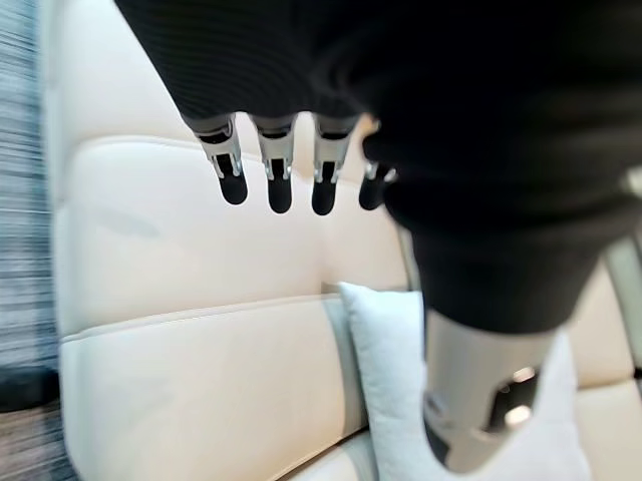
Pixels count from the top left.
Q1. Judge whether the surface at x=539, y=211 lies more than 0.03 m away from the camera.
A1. yes

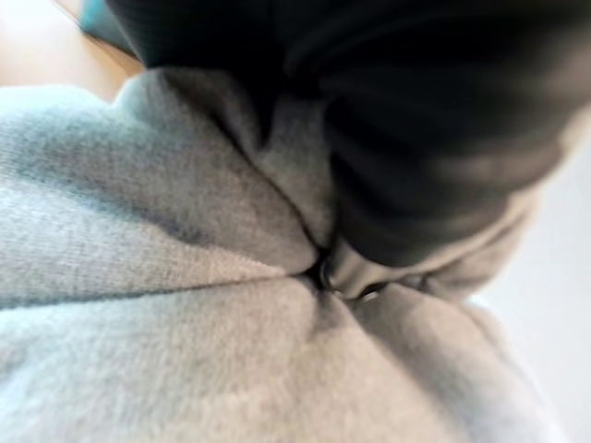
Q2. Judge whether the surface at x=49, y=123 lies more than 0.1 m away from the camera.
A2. no

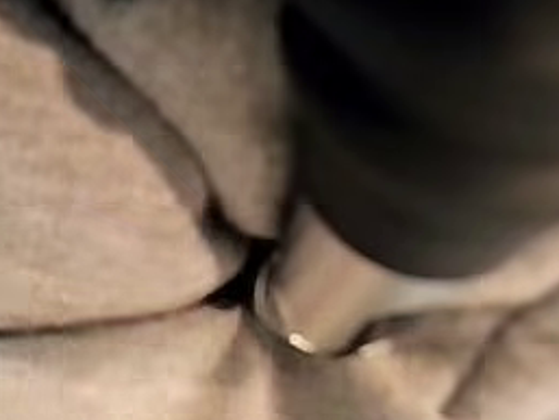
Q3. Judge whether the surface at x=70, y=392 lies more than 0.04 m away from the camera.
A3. yes

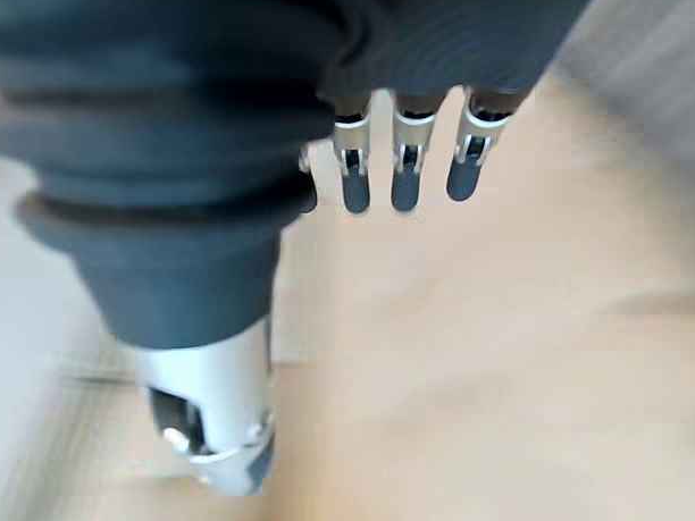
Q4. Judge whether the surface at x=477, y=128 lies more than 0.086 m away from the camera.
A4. yes

